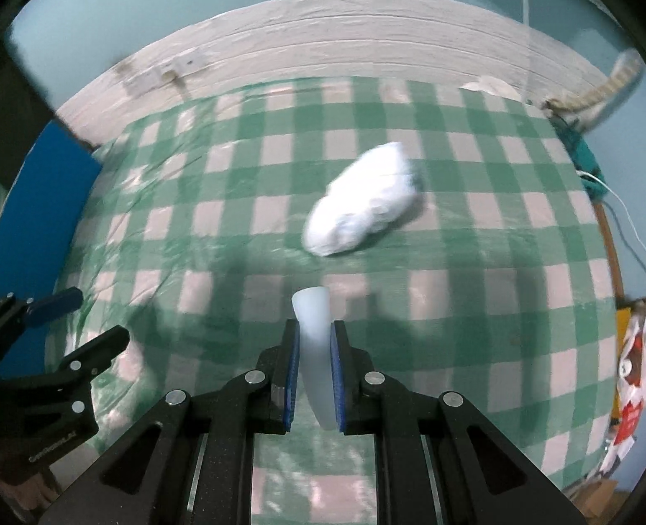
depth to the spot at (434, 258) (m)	0.174
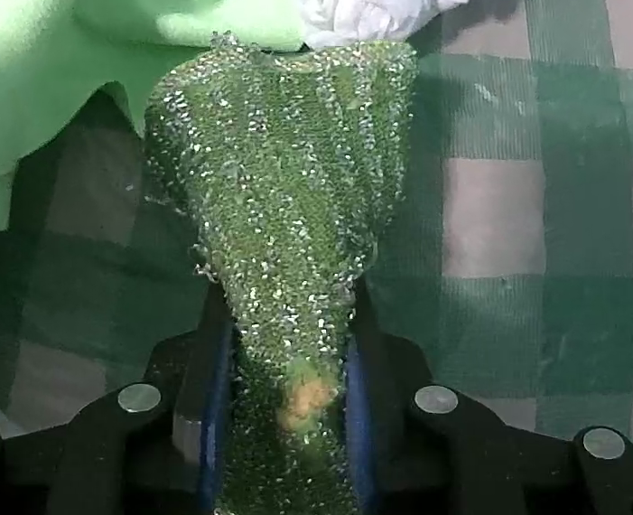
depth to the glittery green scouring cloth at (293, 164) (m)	0.109
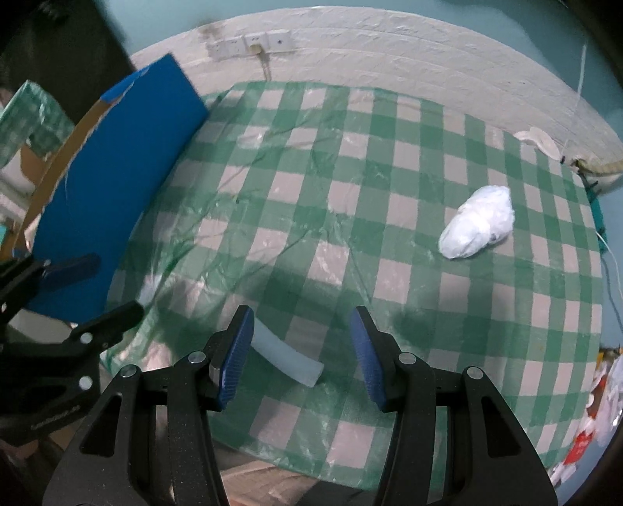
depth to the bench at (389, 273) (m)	0.193
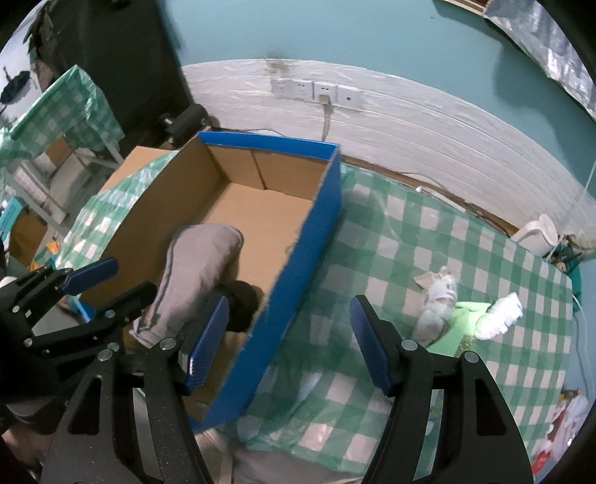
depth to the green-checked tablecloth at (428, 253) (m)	0.289
